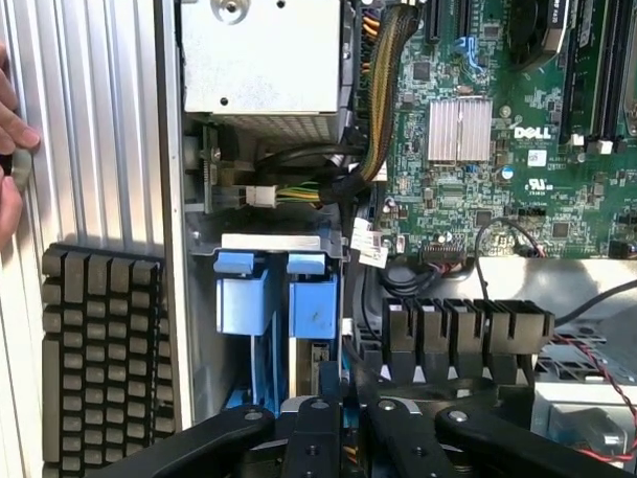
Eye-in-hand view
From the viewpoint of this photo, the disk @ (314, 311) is 7 in away.
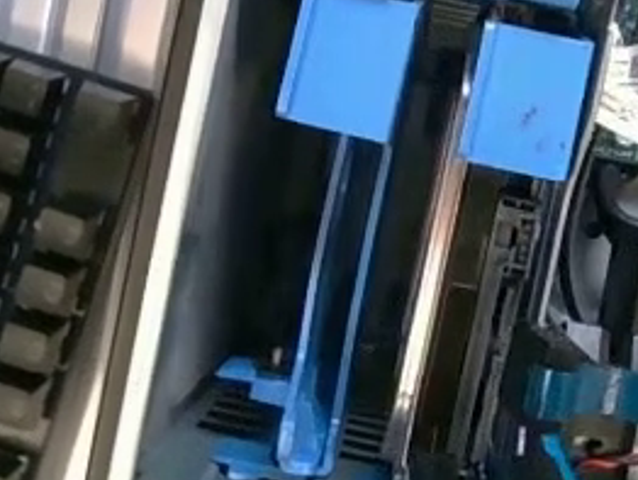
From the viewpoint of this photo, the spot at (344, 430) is 9 in away.
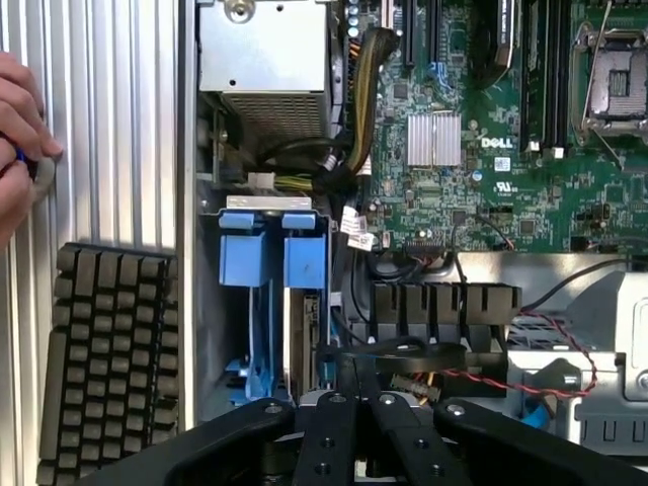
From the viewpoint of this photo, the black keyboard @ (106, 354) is 14 in away.
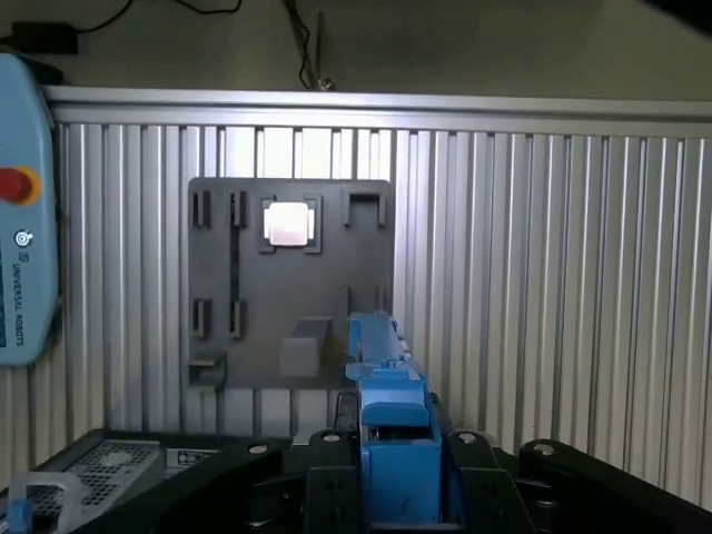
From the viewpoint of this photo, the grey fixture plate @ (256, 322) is 18 in away.
